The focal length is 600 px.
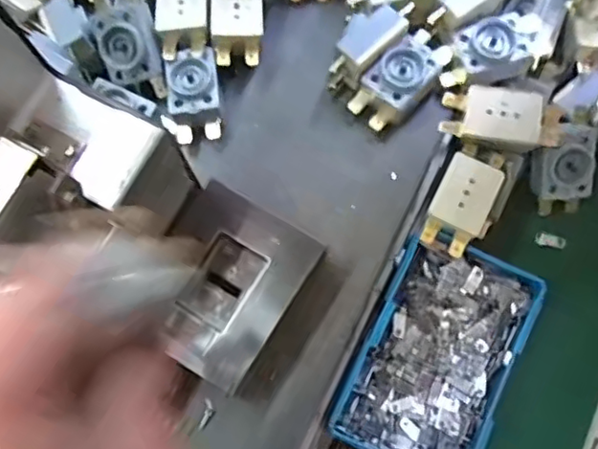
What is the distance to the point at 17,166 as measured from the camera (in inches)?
8.22

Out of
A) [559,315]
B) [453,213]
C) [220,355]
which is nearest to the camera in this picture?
[220,355]

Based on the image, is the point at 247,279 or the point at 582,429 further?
the point at 582,429

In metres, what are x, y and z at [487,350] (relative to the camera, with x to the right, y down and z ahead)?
(0.096, 0.064, 0.307)

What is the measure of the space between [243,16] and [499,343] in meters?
0.216

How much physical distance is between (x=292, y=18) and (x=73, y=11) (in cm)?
11.9

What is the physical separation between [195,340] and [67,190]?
91mm

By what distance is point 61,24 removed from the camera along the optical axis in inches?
12.50

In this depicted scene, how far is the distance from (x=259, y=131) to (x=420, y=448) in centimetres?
18.2

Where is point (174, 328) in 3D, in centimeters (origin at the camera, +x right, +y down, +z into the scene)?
(-5.6, 4.7, 27.1)

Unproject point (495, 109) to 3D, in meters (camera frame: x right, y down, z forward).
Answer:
(0.101, -0.059, 0.310)

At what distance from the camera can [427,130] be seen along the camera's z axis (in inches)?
12.59

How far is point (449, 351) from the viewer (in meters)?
0.309

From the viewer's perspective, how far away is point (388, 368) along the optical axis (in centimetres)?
30.7

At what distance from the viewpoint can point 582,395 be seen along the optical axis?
326 millimetres

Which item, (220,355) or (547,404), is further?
(547,404)

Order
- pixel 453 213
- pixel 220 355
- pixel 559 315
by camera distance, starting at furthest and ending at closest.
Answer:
pixel 559 315
pixel 453 213
pixel 220 355

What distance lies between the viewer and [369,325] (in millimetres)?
308

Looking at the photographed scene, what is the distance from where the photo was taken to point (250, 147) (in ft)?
1.062

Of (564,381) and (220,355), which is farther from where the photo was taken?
(564,381)

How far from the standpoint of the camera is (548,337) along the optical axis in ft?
1.087

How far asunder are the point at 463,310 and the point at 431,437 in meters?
0.066

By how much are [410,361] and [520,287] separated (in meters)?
0.068
